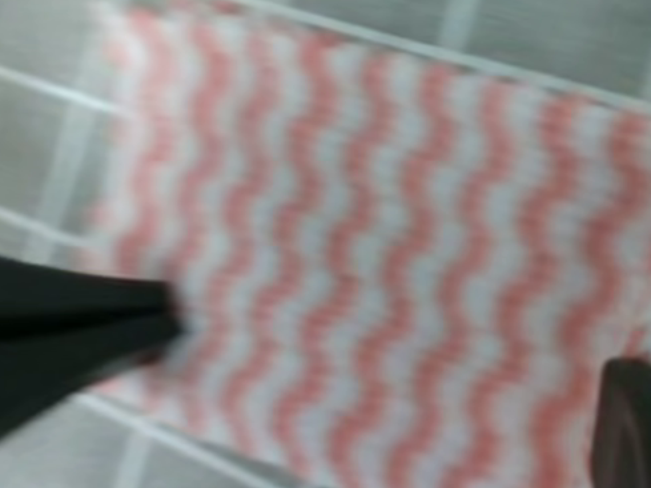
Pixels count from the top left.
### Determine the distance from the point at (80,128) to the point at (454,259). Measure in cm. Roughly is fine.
approximately 10 centimetres

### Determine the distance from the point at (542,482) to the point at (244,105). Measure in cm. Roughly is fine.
approximately 11 centimetres

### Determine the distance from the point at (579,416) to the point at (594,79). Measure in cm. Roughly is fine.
approximately 7 centimetres

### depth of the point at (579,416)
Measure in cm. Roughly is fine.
approximately 17 centimetres

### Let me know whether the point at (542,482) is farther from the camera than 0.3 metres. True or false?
false

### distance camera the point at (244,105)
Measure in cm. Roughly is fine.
approximately 20 centimetres

